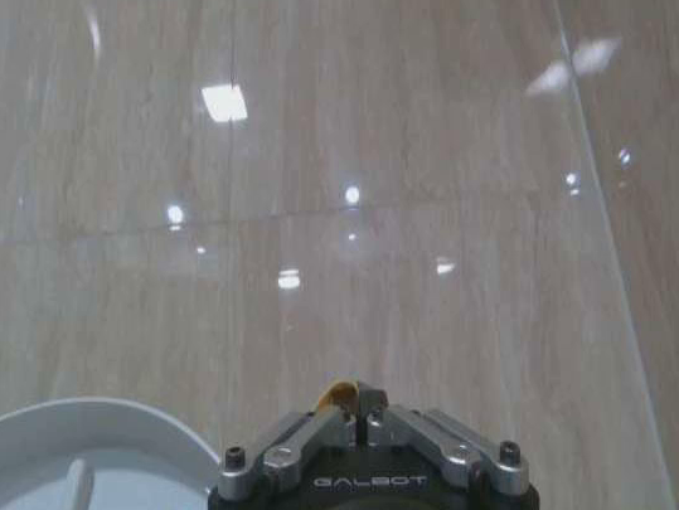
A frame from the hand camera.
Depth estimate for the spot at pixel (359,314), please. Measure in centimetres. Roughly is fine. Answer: 60 centimetres
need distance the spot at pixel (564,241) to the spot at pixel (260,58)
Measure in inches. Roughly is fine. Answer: 22 inches
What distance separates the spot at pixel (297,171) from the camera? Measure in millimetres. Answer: 670 millimetres
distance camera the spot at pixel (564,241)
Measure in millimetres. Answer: 621 millimetres
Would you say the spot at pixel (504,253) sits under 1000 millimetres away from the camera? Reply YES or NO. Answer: YES
